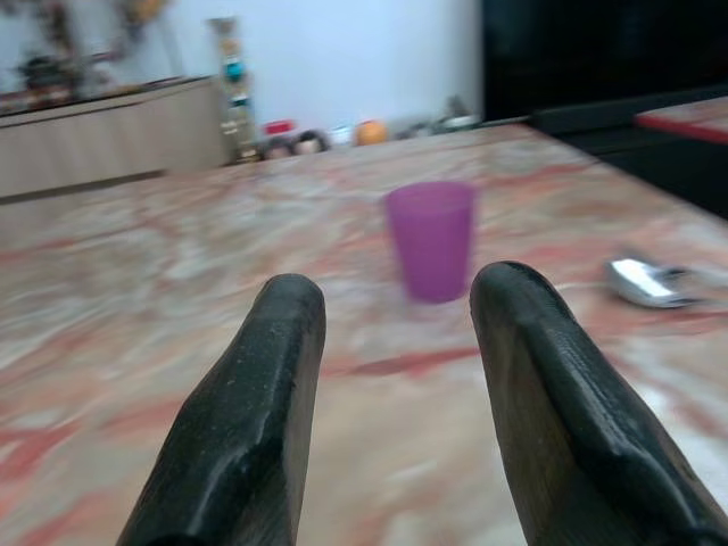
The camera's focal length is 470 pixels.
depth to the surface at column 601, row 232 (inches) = 17.0
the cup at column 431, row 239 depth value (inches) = 13.0
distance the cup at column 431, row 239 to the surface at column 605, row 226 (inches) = 8.5
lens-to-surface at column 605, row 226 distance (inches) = 17.4
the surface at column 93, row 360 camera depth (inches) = 14.7
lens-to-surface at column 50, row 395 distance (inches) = 13.3
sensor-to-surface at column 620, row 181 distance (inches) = 21.7
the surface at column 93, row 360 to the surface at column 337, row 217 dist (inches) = 12.3
